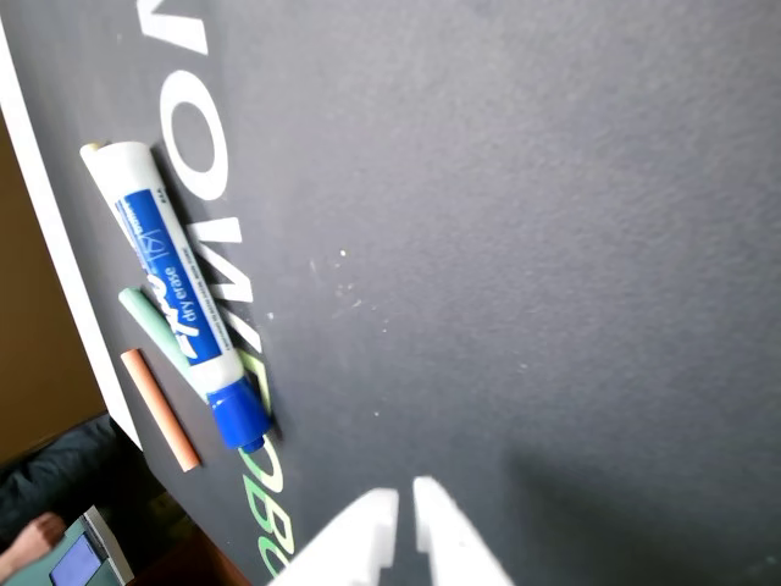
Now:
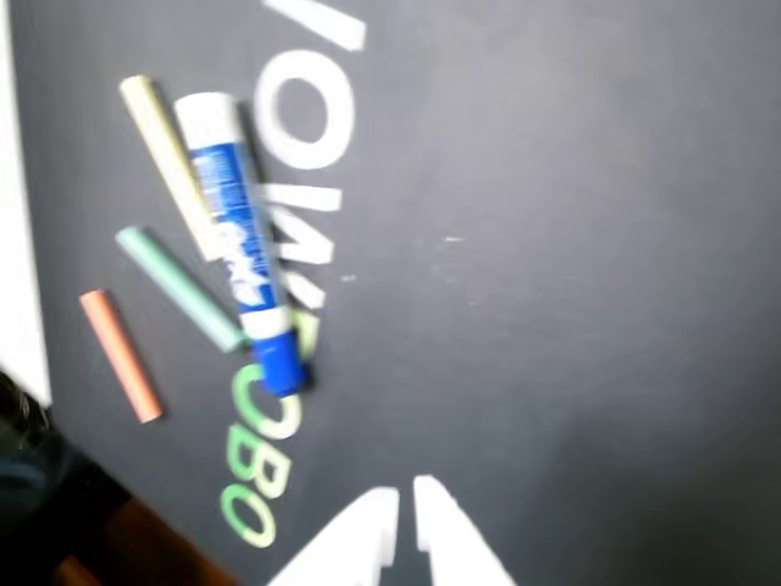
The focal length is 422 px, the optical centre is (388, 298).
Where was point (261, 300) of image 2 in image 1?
[195, 353]
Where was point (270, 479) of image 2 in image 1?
[283, 533]
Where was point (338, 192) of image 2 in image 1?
[237, 221]
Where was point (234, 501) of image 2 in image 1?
[267, 553]
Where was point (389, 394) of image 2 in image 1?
[343, 447]
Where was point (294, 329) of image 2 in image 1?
[251, 374]
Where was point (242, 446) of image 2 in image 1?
[255, 497]
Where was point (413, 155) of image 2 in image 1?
[278, 159]
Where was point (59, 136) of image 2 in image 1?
[79, 215]
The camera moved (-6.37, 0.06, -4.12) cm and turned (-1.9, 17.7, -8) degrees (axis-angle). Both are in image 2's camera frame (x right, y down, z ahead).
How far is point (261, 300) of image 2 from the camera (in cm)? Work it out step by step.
In image 1: (195, 353)
Lens distortion: small
Without the rotation = (195, 353) rotated by (1.9, -17.7, 8) degrees = (-1, 306)
Parallax in x = -1 - 261 = -262 px
Pixels from centre = -1 - 388 = -389 px
Depth = (focal length × move right - pixels from centre × move ahead) / parallax = (422 × (-6.37) - (-389) × (-4.12)) / (-262) = (-2688.14 - 1602.68) / (-262) = -4290.82 / (-262) = 16.4 cm
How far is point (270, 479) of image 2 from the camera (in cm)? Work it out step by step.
In image 1: (283, 533)
Lens distortion: small
Without the rotation = (283, 533) rotated by (1.9, -17.7, 8) degrees = (94, 520)
Parallax in x = 94 - 270 = -176 px
Pixels from centre = 94 - 388 = -294 px
Depth = (focal length × move right - pixels from centre × move ahead) / parallax = (422 × (-6.37) - (-294) × (-4.12)) / (-176) = (-2688.14 - 1211.28) / (-176) = -3899.42 / (-176) = 22.2 cm
